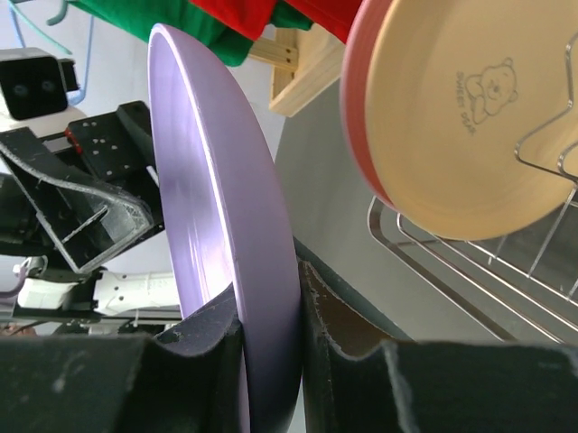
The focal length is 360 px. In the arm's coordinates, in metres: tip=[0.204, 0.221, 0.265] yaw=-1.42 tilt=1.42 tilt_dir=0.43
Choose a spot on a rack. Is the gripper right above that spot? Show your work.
Rack: at (525, 271)
Spot straight below the gripper: (576, 306)
Error right in the image ≈ -0.028 m
Error up in the image ≈ 0.034 m
Image right, in the arm's axes = (cos(yaw), sin(yaw)) = (cos(-1.42), sin(-1.42)) = (0.150, -0.989)
Image up, in the arm's axes = (-sin(yaw), cos(yaw)) = (0.989, 0.150)
Move = error right × image right + error up × image up = -0.028 × (0.150, -0.989) + 0.034 × (0.989, 0.150) = (0.029, 0.033) m
Goal = tip + move = (0.204, 0.221) + (0.029, 0.033) = (0.233, 0.254) m
Length of the move = √(0.029² + 0.033²) = 0.044 m
Lined up (within 0.02 m)? 0.044 ≥ 0.02, so no
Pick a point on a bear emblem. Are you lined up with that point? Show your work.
Bear emblem: at (490, 89)
Spot straight below the gripper: (576, 306)
Error right in the image ≈ 0.036 m, ignoring height (the point only appears left of the landing spot because of the viewpoint)
Error up in the image ≈ 0.126 m
Image right, in the arm's axes = (cos(yaw), sin(yaw)) = (cos(-1.42), sin(-1.42)) = (0.150, -0.989)
Image up, in the arm's axes = (-sin(yaw), cos(yaw)) = (0.989, 0.150)
Move = error right × image right + error up × image up = 0.036 × (0.150, -0.989) + 0.126 × (0.989, 0.150) = (0.130, -0.017) m
Goal = tip + move = (0.204, 0.221) + (0.130, -0.017) = (0.334, 0.204) m
Length of the move = √(0.130² + (-0.017)²) = 0.131 m
Lined up (within 0.02 m)? 0.131 ≥ 0.02, so no
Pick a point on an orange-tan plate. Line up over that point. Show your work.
Orange-tan plate: at (468, 76)
Spot straight below the gripper: (576, 306)
Error right in the image ≈ 0.035 m, ignoring height (the point only appears left of the landing spot because of the viewpoint)
Error up in the image ≈ 0.128 m
Image right, in the arm's axes = (cos(yaw), sin(yaw)) = (cos(-1.42), sin(-1.42)) = (0.150, -0.989)
Image up, in the arm's axes = (-sin(yaw), cos(yaw)) = (0.989, 0.150)
Move = error right × image right + error up × image up = 0.035 × (0.150, -0.989) + 0.128 × (0.989, 0.150) = (0.132, -0.015) m
Goal = tip + move = (0.204, 0.221) + (0.132, -0.015) = (0.336, 0.206) m
Length of the move = √(0.132² + (-0.015)²) = 0.133 m
Lined up before moving (within 0.02 m)? 0.133 ≥ 0.02, so no
